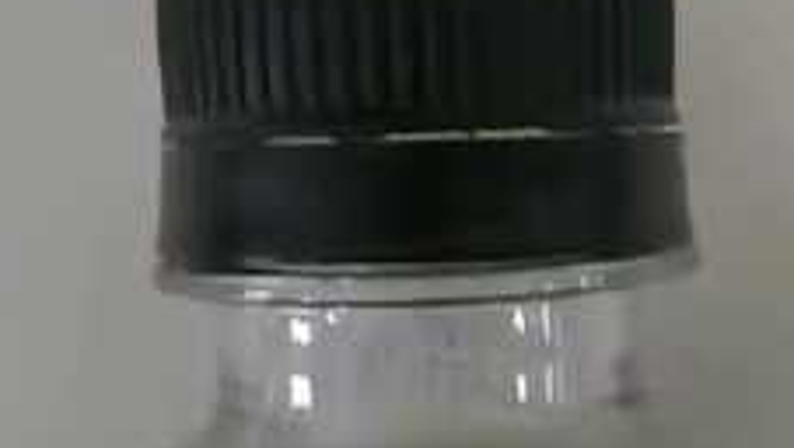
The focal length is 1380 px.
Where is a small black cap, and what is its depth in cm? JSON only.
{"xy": [372, 57], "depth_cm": 6.8}
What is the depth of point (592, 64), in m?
0.072
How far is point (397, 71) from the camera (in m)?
0.068
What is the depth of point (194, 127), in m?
0.073
